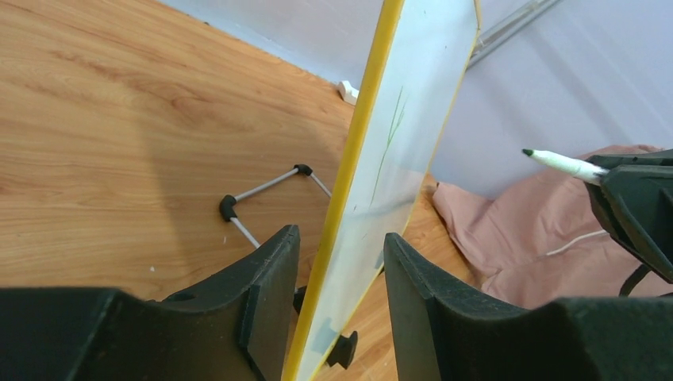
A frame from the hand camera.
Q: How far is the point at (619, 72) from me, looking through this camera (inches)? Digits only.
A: 28.6
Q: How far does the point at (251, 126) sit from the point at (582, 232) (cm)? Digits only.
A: 62.0
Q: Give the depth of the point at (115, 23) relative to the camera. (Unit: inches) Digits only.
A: 12.2
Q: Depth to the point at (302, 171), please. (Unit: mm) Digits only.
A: 412
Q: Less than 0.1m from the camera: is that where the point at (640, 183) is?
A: Nope
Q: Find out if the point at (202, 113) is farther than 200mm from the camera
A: Yep
